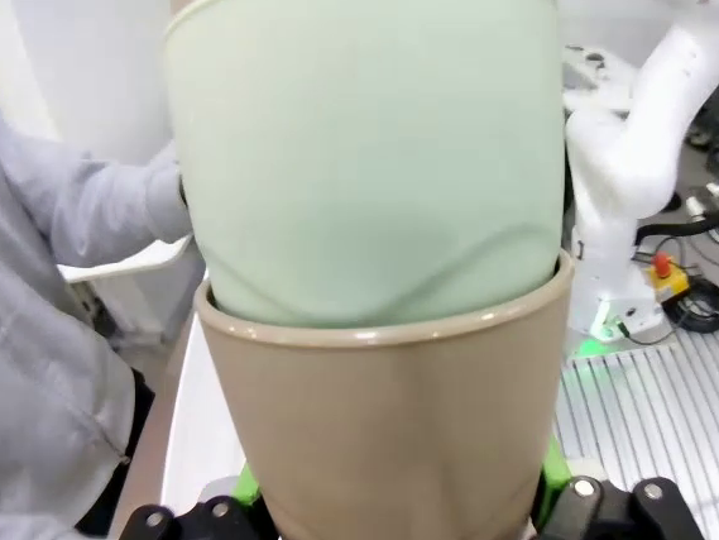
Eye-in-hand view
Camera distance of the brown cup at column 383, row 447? About 7.0 centimeters
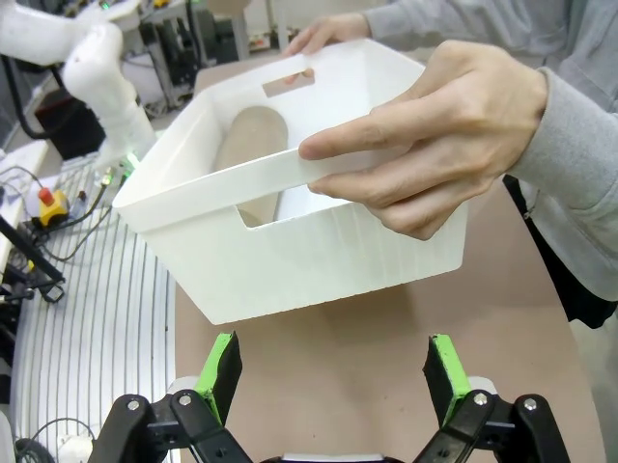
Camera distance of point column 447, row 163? About 15.6 centimeters
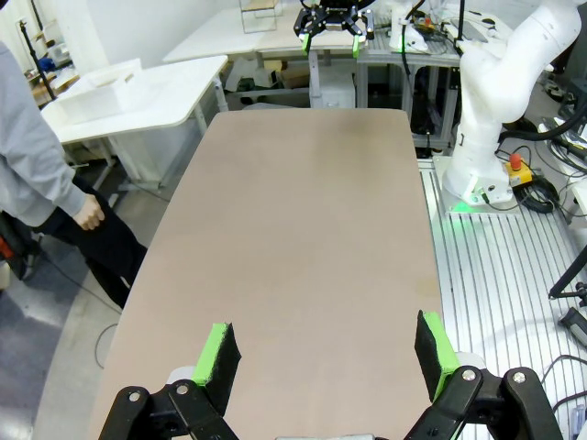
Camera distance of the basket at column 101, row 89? About 109.5 centimeters
